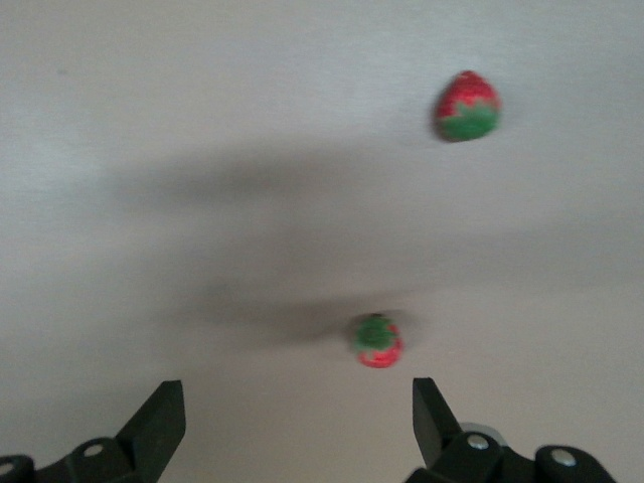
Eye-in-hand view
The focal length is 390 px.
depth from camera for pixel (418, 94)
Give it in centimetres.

about 21.8 centimetres

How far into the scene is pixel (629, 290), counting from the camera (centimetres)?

about 24.4 centimetres

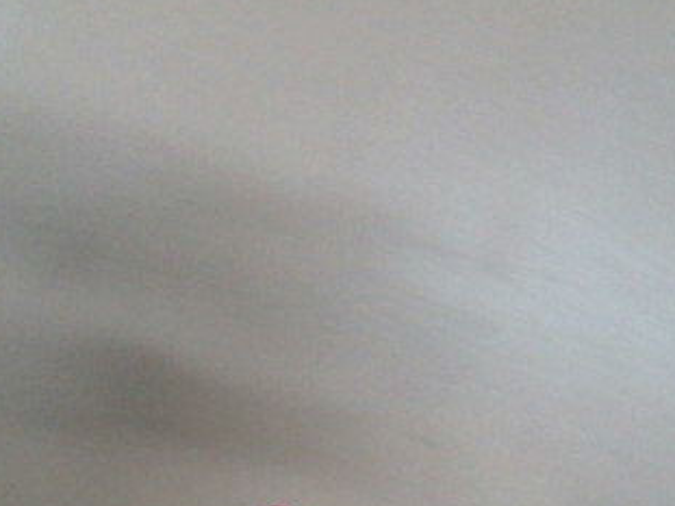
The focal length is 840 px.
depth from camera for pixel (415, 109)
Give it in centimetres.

about 30.1 centimetres

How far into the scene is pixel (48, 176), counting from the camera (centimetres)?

about 30.5 centimetres

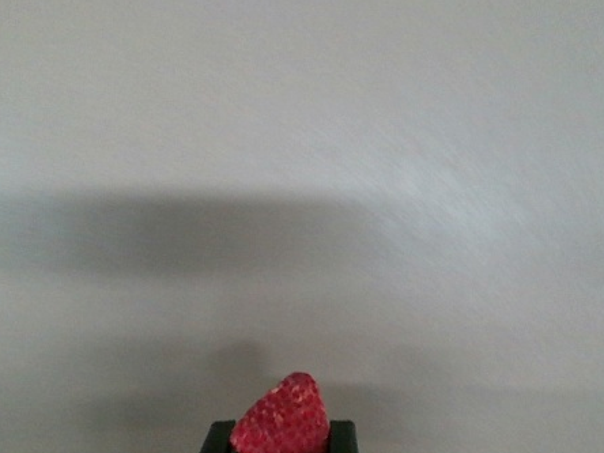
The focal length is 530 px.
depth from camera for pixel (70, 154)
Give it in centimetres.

about 19.6 centimetres

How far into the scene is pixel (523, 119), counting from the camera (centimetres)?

about 19.0 centimetres

